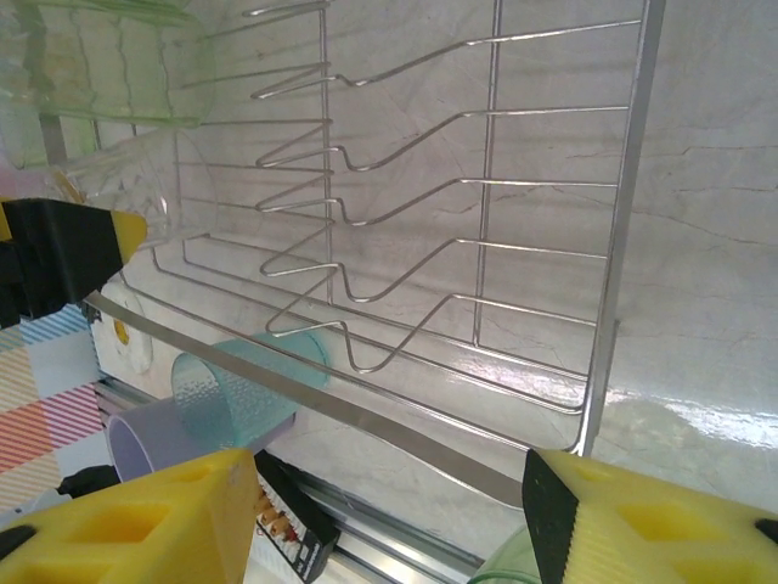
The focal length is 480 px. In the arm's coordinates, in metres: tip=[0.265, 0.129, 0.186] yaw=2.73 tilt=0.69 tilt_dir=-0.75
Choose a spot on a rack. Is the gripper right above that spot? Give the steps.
Rack: pixel (306, 288)
Where the gripper would land: (616, 292)
Offset right in the picture: about -0.223 m
Offset up in the picture: about -0.030 m
Picture right, in the arm's axes = (cos(yaw), sin(yaw)) = (cos(2.73), sin(2.73)) = (-0.916, 0.400)
Picture up, in the arm's axes = (-sin(yaw), cos(yaw)) = (-0.400, -0.916)
Move = offset right * picture right + offset up * picture up = -0.223 * (-0.916, 0.400) + (-0.030) * (-0.400, -0.916) = (0.216, -0.062) m
Target = tip + move = (0.265, 0.129) + (0.216, -0.062) = (0.481, 0.067) m
Length of the move = sqrt(0.216^2 + (-0.062)^2) = 0.225 m
Lined up (within 0.02 m)? 0.225 >= 0.02, so no
